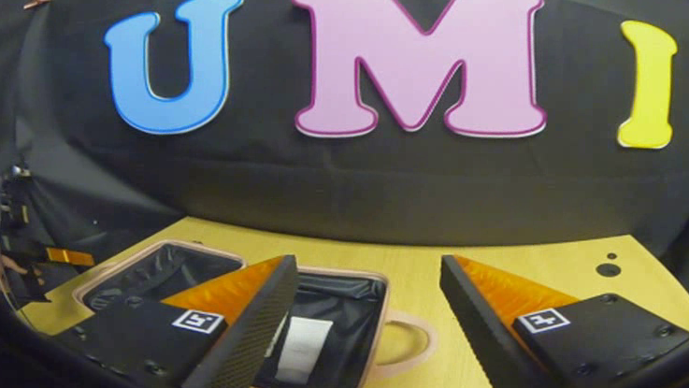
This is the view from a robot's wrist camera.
(1) How far from the camera would you say the open suitcase near (350, 295) is?
Solution: approximately 451 millimeters
(2) Range to point (407, 242)?
Solution: approximately 579 millimeters
(3) What distance separates point (280, 12) from the camera?
Solution: approximately 376 millimeters
(4) how far away is point (544, 175) from the camera in this shot
Solution: approximately 428 millimeters
(5) At what distance from the camera does point (147, 63) appear?
Solution: approximately 412 millimeters
(6) I need to know: is point (298, 54) over 600 millimeters from the camera?
Solution: no
(7) How far does the camera sit from point (597, 3)?
Solution: approximately 253 millimeters
(8) 240 millimeters — is point (540, 176) closer than that to the camera?
Solution: no
